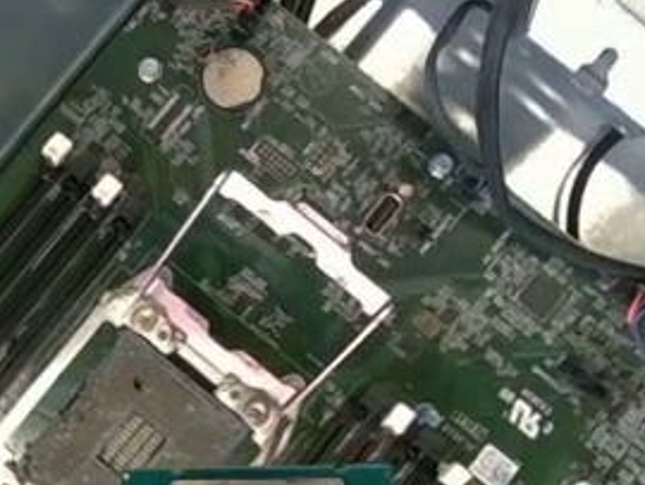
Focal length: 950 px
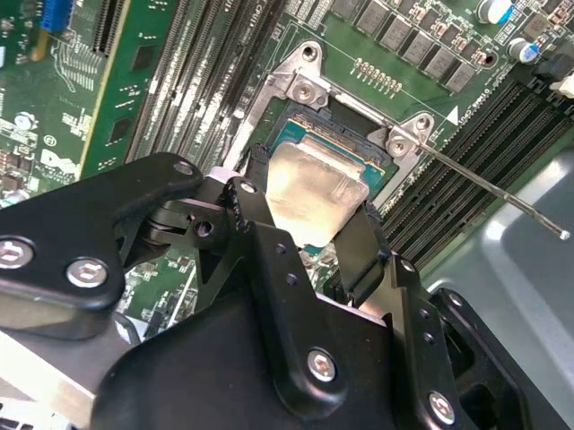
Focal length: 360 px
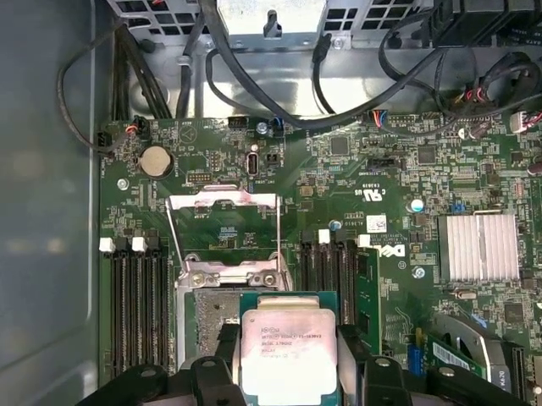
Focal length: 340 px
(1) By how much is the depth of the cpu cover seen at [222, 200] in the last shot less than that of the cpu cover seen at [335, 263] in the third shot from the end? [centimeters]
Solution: 4.3 cm
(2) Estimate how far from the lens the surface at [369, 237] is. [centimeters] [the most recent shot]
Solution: About 22.1 cm
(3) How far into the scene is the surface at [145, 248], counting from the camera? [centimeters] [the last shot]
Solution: About 21.0 cm
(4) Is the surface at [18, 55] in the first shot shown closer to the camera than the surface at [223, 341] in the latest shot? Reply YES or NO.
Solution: NO
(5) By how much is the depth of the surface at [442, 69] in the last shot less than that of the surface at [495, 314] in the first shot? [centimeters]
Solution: 8.5 cm
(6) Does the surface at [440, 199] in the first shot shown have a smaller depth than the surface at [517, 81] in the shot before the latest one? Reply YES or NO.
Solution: NO
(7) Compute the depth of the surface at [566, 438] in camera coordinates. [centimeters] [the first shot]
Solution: About 31.8 cm
